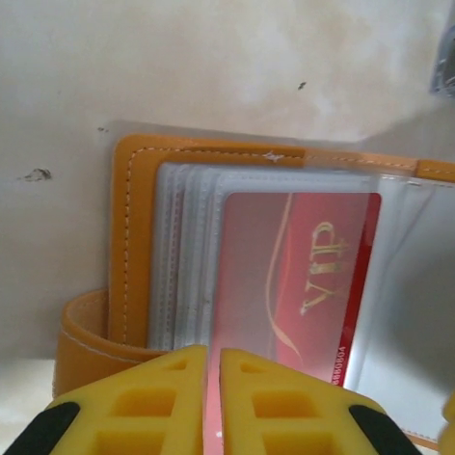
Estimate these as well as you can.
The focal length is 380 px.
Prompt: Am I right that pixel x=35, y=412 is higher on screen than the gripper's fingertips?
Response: no

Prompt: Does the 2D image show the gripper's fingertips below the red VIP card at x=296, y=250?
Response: yes

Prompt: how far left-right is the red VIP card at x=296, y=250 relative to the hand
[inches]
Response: 0.9 inches right

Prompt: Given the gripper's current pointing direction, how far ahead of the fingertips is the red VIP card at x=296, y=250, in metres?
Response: 0.025 metres

